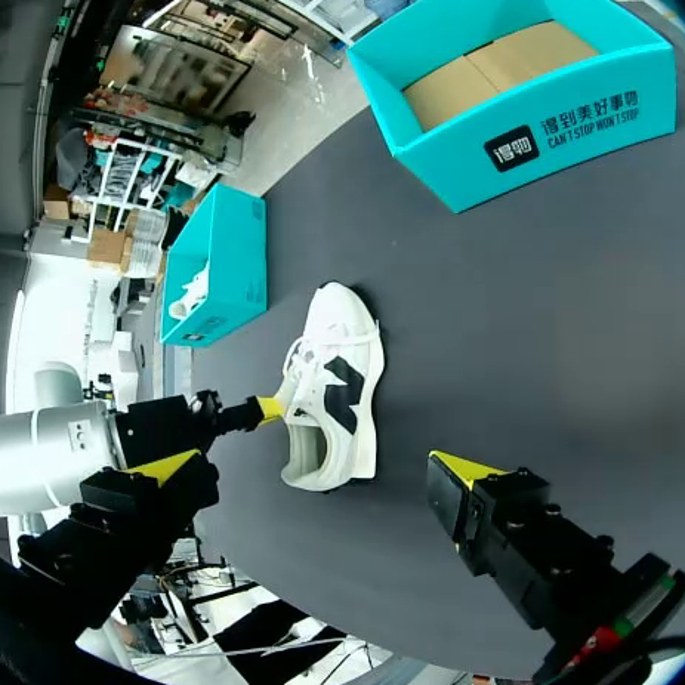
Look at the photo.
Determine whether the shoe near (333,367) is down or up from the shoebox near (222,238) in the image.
Down
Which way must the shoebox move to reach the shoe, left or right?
Right
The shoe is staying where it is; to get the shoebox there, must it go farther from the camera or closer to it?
Closer
